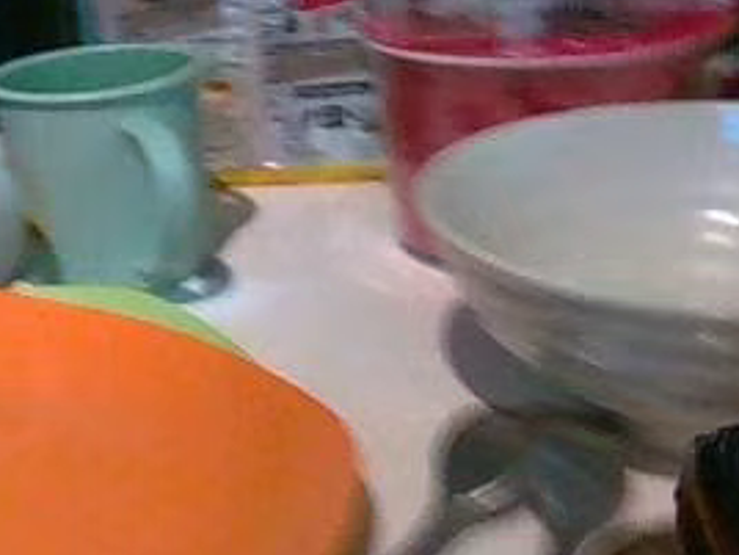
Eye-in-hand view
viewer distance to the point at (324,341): 38.2 centimetres
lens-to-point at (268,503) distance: 25.7 centimetres
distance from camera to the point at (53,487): 27.8 centimetres
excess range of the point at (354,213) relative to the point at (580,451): 21.1 centimetres
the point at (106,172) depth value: 39.5 centimetres
